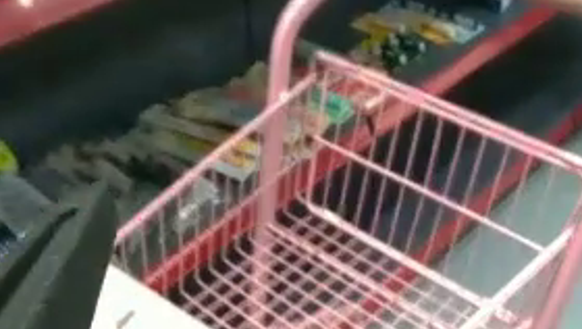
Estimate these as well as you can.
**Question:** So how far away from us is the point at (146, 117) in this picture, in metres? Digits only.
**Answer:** 1.172

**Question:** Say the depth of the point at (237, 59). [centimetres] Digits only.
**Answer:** 131.7

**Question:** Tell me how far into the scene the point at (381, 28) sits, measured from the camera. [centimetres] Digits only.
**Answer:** 144.1

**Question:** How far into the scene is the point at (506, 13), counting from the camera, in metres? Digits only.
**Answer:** 1.491

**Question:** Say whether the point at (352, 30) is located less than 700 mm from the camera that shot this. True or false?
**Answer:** false

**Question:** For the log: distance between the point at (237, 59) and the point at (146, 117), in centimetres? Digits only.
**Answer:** 23.4

